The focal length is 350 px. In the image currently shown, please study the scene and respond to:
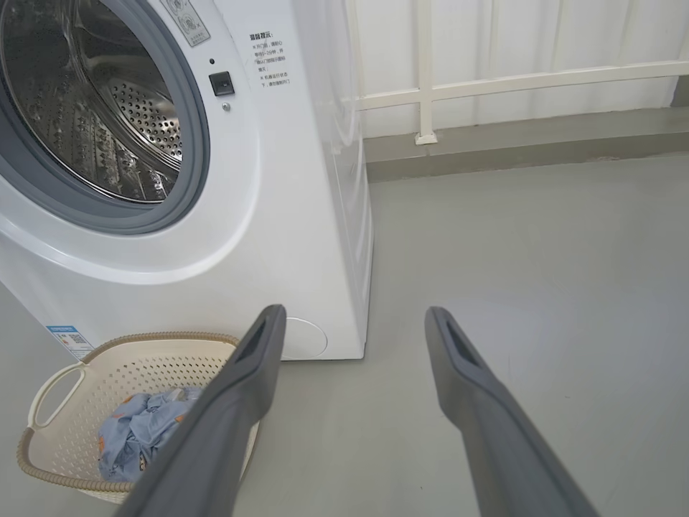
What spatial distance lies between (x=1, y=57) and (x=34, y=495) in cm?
59.7

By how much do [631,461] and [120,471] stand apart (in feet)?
2.138

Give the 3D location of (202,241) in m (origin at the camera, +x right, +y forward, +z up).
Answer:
(-0.192, 0.479, 0.023)

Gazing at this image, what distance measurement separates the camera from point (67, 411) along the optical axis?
0.492m

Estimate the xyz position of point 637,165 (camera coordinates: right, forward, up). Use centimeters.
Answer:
(81.7, 97.7, 25.9)

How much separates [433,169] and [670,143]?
65.5 centimetres

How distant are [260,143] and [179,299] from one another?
0.289 meters

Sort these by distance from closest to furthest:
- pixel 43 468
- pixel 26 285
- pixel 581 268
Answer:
pixel 43 468, pixel 26 285, pixel 581 268

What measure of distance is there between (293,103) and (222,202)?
16.2cm

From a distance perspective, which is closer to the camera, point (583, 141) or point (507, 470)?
point (507, 470)

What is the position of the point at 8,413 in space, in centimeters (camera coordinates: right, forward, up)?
(-61.1, 62.0, -28.3)

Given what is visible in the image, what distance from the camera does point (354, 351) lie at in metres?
0.567

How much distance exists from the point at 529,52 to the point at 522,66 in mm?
37

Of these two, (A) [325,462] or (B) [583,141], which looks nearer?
(A) [325,462]

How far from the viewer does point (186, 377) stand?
58.3cm

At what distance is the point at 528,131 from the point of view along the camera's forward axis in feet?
3.587

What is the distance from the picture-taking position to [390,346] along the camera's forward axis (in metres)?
0.619

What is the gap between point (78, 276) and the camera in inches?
20.49

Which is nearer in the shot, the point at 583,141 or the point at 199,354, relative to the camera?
the point at 199,354

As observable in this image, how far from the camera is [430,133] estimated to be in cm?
111.4

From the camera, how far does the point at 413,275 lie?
2.485 feet

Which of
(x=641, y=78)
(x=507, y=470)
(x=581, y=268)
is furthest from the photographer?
(x=641, y=78)

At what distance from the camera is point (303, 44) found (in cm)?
31.6
